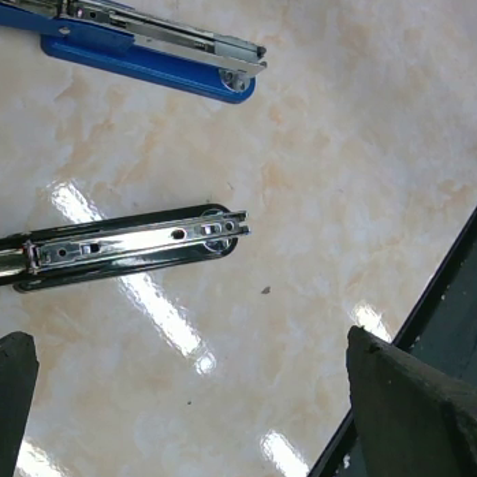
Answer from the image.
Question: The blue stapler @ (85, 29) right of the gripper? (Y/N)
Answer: N

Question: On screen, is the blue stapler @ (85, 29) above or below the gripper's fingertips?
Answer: above

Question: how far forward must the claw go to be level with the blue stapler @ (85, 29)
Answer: approx. 21.6 centimeters

